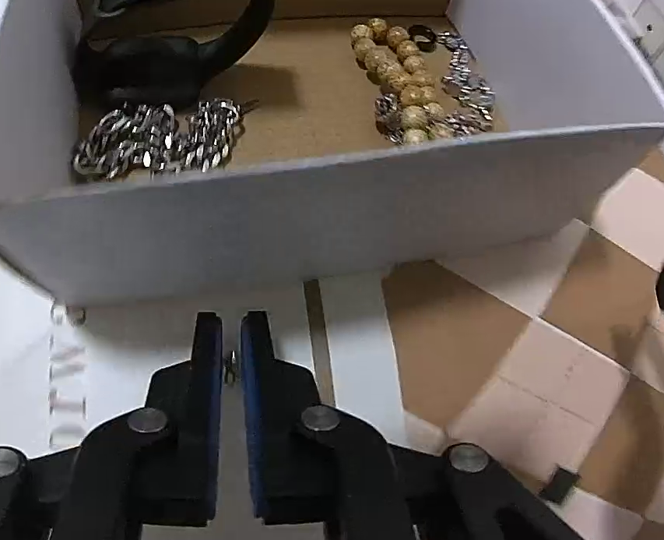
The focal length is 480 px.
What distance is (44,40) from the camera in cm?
10.9

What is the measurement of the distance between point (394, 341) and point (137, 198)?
95 millimetres

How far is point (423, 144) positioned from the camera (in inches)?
3.35

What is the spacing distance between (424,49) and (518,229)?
0.09 m

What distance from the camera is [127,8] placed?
4.58 inches

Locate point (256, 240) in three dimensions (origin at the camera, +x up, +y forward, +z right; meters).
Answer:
(0.007, 0.106, -0.017)

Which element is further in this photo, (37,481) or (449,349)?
(449,349)

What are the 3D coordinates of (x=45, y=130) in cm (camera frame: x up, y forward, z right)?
(3.8, 11.1, -7.9)

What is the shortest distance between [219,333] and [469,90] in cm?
14.4

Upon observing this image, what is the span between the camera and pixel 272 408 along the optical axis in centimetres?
8.9

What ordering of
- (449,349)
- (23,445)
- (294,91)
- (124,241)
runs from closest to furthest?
(124,241)
(23,445)
(449,349)
(294,91)

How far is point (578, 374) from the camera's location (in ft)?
0.51

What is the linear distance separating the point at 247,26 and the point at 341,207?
81 mm

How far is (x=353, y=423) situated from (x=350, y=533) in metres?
0.03

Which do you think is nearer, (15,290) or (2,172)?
(2,172)

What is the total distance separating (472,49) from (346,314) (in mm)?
134

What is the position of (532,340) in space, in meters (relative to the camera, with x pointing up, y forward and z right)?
(-0.026, 0.156, 0.071)

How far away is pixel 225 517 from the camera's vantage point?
11.9cm

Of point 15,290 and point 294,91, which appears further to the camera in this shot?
point 294,91

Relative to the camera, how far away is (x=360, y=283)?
0.15 meters

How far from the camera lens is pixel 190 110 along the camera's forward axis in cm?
15.9

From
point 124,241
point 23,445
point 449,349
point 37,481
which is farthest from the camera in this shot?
point 449,349

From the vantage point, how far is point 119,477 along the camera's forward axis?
0.06m
